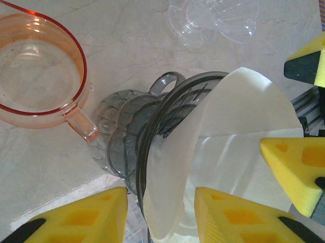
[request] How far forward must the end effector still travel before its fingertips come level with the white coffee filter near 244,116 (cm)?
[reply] Close to 4.9 cm.
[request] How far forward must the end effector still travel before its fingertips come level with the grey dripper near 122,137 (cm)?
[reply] Close to 7.3 cm.
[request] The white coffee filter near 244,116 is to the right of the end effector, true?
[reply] Yes.
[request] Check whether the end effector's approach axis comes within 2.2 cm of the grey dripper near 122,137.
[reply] No.
